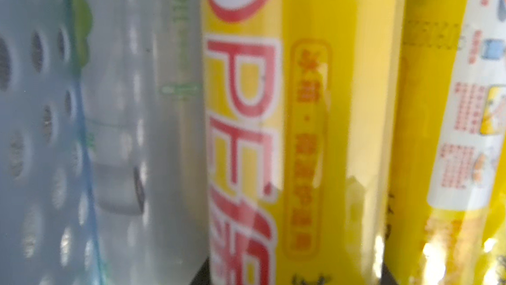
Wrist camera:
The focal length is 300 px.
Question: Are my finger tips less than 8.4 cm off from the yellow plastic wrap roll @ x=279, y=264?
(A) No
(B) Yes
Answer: B

